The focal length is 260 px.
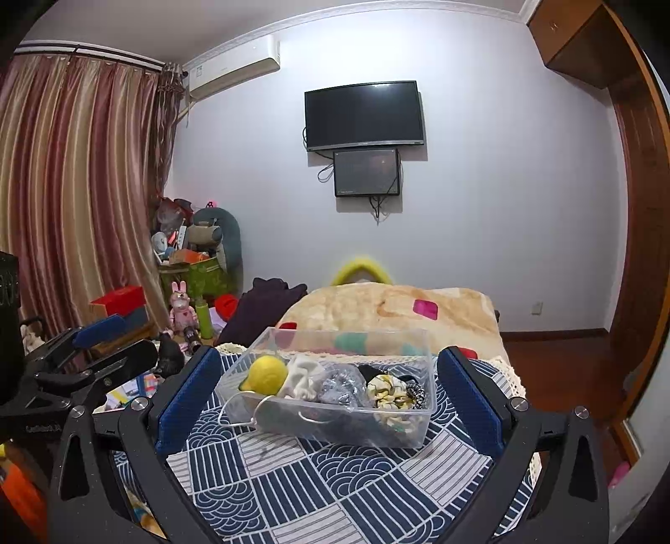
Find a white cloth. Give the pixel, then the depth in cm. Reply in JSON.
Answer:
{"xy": [304, 377], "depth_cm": 29.1}

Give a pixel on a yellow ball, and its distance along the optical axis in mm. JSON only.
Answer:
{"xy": [268, 375], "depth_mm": 271}

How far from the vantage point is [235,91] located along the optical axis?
1.565 meters

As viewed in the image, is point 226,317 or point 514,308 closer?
point 226,317

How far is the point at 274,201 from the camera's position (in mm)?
1728

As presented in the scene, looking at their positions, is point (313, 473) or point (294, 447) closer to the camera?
point (313, 473)

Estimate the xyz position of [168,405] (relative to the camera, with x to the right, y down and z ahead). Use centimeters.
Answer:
(-5.3, 4.2, 6.6)

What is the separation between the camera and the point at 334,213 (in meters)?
1.634

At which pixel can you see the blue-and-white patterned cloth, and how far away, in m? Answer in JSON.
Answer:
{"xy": [318, 481], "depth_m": 0.211}

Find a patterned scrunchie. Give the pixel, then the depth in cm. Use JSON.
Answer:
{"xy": [392, 393], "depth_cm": 27.8}

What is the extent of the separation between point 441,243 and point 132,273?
209.8 cm

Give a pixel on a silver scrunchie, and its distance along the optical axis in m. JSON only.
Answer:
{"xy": [339, 387], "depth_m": 0.269}

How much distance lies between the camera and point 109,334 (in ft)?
0.552

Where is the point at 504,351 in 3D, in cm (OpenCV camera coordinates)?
(51.4, 21.4, 60.5)

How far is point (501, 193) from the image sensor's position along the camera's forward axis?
1.272 meters

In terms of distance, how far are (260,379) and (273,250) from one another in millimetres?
1627

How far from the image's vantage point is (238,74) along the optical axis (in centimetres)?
144.8

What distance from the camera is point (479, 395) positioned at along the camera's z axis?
0.068m

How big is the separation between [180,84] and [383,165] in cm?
197.8

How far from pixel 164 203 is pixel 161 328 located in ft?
3.268

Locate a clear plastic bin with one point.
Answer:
(327,431)

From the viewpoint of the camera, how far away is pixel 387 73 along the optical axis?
4.123 ft

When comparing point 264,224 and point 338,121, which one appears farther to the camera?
point 264,224
